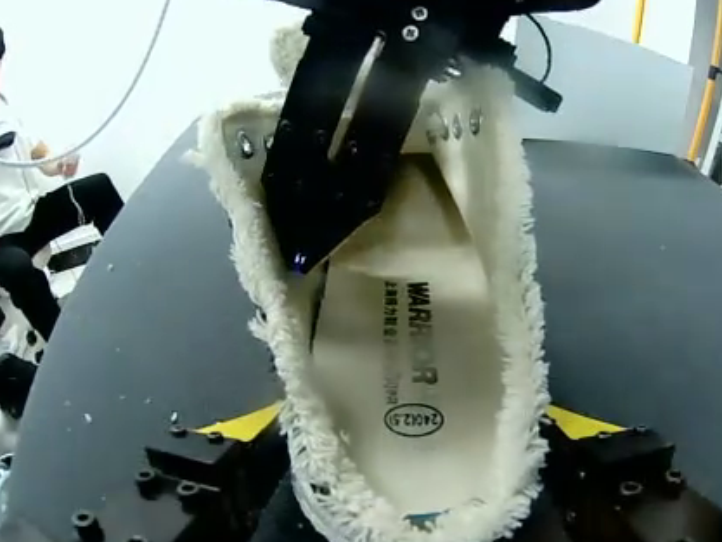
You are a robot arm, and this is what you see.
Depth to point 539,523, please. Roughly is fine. Its depth is about 3 inches.
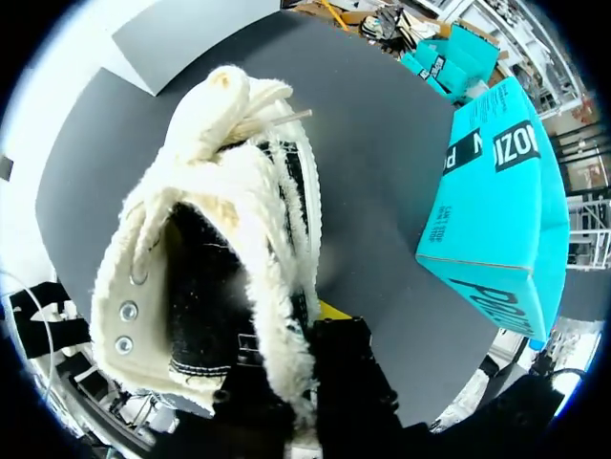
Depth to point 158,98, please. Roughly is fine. Its depth is about 7 inches.
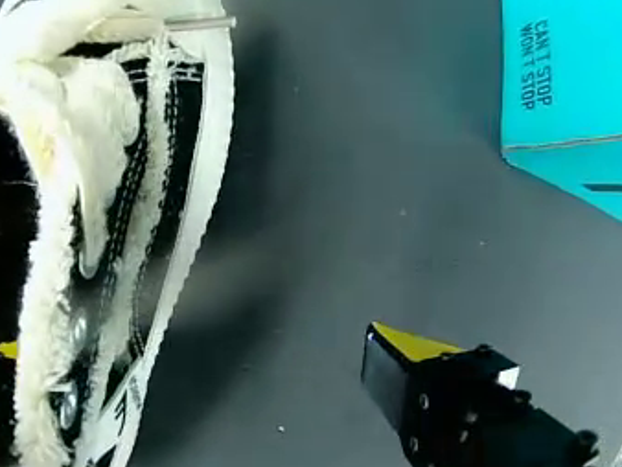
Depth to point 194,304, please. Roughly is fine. Its depth is about 6 inches.
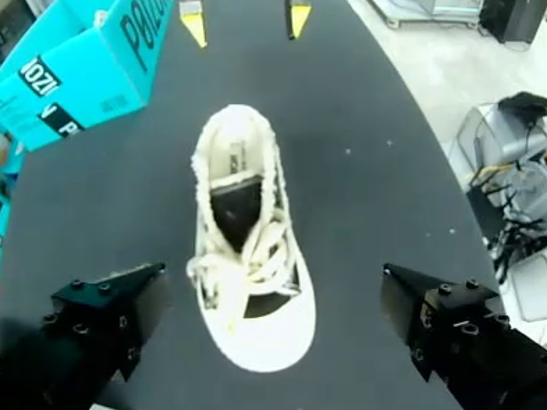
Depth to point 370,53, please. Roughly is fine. Its depth is about 15 inches.
